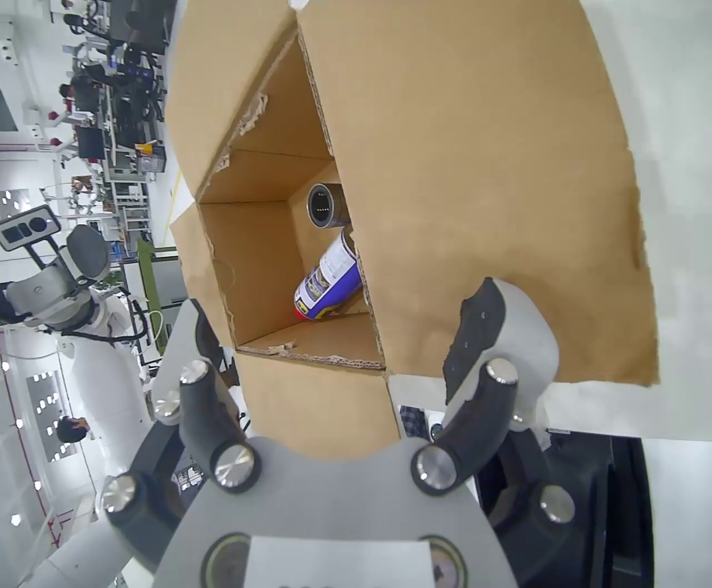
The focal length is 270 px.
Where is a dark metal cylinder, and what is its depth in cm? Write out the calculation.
Location: (325, 207)
Endpoints: (323, 183), (331, 227)
Size in the image = sqrt((331 - 323)^2 + (227 - 183)^2) = 45 px
Actual size ≈ 5.0 cm
Depth = focal length * actual size / size in the image = 270 * 5.0 / 45 = 30.0 cm
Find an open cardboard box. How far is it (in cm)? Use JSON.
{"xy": [473, 167], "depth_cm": 11.5}
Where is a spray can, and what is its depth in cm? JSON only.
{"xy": [329, 278], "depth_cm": 33.9}
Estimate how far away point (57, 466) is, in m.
4.147
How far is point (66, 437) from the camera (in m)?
2.208
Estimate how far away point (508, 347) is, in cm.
7.6
